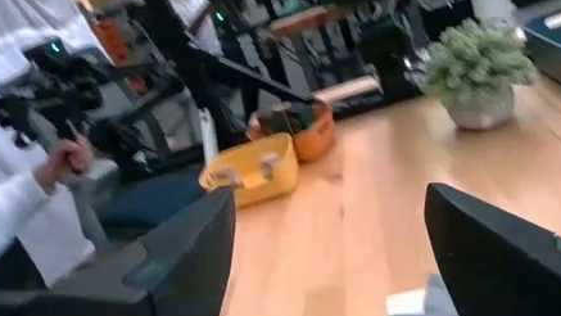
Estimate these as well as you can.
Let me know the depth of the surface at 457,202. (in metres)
0.090
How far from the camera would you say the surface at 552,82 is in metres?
0.607
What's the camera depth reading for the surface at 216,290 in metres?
0.088
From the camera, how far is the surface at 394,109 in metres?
0.726
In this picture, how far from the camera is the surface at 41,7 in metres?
2.182
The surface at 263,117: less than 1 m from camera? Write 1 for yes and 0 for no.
1
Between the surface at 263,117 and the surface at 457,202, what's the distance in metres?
0.654
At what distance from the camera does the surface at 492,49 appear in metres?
0.531
